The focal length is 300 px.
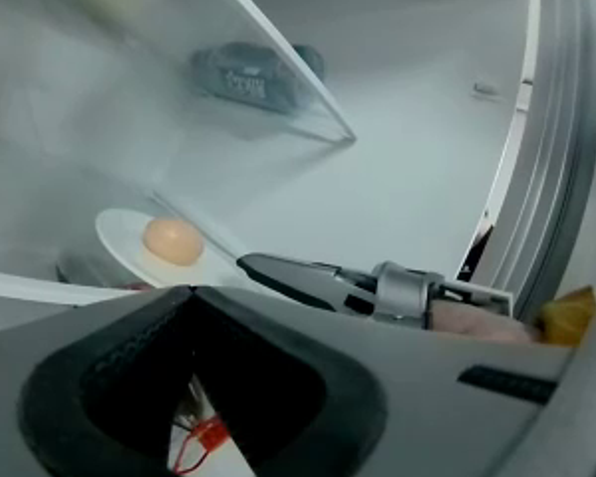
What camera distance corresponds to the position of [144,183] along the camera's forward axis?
43.8 cm

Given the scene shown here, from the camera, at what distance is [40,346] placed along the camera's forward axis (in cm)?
5.7

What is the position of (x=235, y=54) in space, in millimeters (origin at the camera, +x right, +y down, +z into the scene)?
(-67, -223, 317)

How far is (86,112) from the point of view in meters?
0.301

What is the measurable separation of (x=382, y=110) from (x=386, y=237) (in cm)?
13.2

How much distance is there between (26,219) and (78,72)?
0.220 metres

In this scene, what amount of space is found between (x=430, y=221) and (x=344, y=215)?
82 mm

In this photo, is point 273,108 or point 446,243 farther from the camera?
point 273,108

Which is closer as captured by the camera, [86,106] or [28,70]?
[28,70]

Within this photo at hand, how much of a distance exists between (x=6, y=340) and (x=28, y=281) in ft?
0.325

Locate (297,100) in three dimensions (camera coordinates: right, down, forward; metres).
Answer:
(0.005, -0.153, 0.320)

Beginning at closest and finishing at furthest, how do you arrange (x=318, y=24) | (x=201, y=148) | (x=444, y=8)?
(x=444, y=8), (x=318, y=24), (x=201, y=148)

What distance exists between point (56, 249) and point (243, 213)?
28.0cm

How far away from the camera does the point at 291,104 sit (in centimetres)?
32.8

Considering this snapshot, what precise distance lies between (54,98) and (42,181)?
4.69 inches

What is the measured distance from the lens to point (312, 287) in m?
0.209

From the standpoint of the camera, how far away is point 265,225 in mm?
362

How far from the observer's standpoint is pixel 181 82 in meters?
0.397

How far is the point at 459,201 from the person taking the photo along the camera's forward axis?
0.919 feet

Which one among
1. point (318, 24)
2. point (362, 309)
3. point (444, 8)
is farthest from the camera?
point (318, 24)

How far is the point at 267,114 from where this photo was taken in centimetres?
37.2

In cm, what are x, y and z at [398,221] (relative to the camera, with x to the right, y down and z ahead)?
(9.6, -1.4, 30.2)
